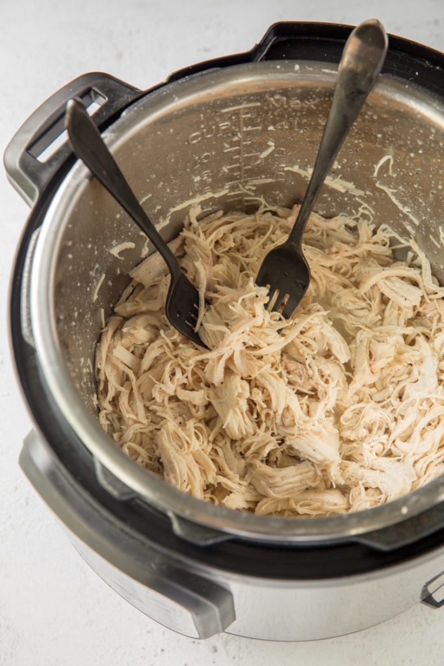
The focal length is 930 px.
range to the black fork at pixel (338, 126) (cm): 47.7
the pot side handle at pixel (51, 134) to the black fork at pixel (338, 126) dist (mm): 149
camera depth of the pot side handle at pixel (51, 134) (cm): 48.3
